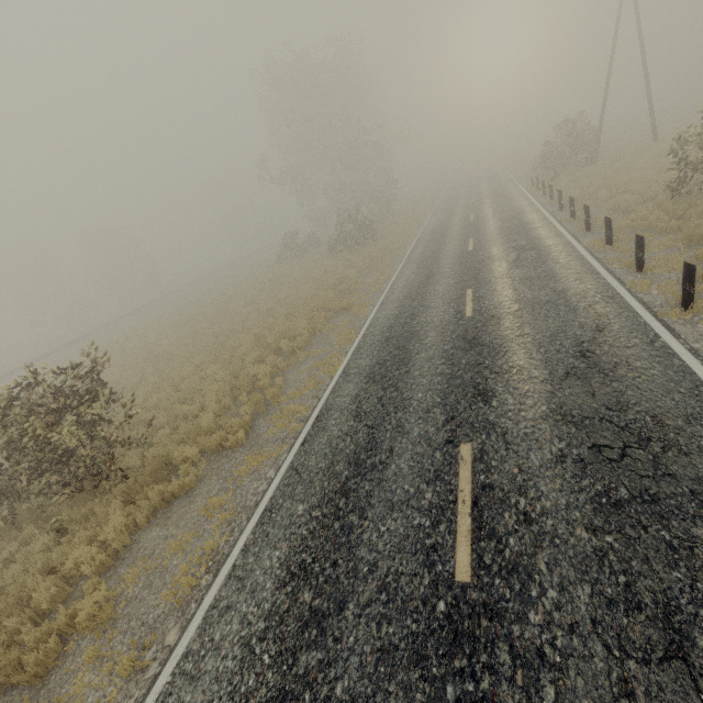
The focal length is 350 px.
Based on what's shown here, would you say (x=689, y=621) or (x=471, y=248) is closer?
(x=689, y=621)

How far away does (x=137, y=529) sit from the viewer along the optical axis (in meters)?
7.34

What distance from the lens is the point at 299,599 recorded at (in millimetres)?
4570

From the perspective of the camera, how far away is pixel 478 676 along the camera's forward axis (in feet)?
10.8

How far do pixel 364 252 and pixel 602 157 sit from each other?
19124 mm

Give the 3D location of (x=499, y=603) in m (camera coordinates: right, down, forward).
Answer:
(1.57, 2.68, 3.73)

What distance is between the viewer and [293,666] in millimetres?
3910

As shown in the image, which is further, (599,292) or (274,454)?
(599,292)

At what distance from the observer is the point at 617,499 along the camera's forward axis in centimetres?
428

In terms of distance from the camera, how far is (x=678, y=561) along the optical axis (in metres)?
3.55

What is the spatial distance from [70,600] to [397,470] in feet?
20.6

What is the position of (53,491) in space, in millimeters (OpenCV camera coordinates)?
(-7815, 3670, 9211)

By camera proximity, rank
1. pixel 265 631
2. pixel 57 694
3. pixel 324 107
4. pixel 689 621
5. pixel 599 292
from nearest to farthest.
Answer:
pixel 689 621 → pixel 265 631 → pixel 57 694 → pixel 599 292 → pixel 324 107

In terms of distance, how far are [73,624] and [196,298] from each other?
32647 mm

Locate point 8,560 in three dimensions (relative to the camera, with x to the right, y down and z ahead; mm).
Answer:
(-7790, 4749, 7977)

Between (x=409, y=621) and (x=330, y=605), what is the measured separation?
1.02 metres

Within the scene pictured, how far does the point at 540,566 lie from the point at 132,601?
6.24m

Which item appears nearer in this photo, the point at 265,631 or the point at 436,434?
the point at 265,631

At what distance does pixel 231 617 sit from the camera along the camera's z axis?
15.5 ft

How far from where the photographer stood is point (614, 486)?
443 cm

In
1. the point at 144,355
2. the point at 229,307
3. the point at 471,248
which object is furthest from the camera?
the point at 229,307

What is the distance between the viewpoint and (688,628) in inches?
122
